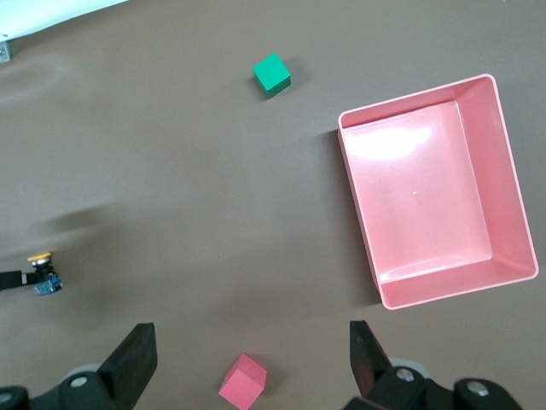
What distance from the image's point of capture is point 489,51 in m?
0.583

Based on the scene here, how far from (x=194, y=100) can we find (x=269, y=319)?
444 mm

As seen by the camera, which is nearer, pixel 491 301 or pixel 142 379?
pixel 142 379

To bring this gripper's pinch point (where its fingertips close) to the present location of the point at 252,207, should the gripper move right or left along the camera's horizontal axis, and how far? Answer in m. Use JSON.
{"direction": "left", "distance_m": 0.033}

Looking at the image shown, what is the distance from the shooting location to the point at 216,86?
624mm

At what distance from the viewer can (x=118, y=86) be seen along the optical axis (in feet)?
2.093

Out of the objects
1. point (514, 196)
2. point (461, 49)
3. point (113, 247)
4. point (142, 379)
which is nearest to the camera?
point (142, 379)

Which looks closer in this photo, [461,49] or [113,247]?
[461,49]

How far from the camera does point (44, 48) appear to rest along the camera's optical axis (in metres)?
0.645

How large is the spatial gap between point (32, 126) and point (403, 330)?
830 millimetres

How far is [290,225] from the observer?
2.063 ft

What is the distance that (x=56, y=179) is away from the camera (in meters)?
0.658

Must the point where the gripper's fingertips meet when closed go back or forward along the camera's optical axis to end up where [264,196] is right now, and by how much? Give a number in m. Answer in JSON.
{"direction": "forward", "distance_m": 0.466}

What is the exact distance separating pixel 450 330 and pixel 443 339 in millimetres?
23

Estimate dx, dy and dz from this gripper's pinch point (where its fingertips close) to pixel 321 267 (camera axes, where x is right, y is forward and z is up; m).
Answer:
(0.099, 0.465, -0.057)

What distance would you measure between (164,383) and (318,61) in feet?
2.296

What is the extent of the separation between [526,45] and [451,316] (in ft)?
1.653

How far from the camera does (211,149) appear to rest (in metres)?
0.632

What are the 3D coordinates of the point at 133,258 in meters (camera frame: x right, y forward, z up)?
(-0.282, 0.655, -0.104)

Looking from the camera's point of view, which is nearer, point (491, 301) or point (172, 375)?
point (491, 301)

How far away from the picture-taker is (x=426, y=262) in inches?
24.15

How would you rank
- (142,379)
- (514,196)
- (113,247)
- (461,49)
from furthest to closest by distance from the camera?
(113,247) → (461,49) → (514,196) → (142,379)

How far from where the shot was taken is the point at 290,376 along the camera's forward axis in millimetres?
645

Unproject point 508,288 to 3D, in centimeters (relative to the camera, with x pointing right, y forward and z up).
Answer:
(43.0, 60.4, -15.1)

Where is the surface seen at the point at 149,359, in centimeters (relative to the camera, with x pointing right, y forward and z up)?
(-5.4, 14.2, -6.6)

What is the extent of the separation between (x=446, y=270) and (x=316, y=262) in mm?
241

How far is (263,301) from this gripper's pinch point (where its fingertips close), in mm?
493
